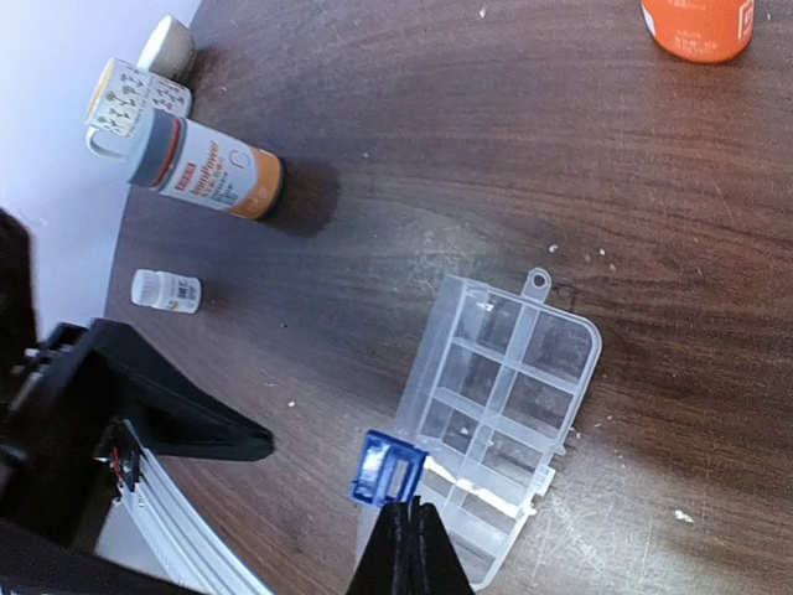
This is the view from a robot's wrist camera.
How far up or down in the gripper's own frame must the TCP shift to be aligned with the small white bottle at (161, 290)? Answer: down 3.5 centimeters
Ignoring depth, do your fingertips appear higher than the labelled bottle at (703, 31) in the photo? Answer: no
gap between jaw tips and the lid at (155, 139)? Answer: roughly 23.8 centimeters
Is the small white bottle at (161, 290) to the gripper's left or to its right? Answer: left
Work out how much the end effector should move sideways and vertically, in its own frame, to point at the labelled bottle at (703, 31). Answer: right 11.7 centimeters, then up 13.7 centimeters
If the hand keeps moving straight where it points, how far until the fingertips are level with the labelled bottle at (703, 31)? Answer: roughly 8.4 centimeters
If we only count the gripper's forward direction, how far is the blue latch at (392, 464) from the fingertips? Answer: roughly 2.6 centimeters
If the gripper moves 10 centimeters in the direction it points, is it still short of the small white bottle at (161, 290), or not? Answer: yes
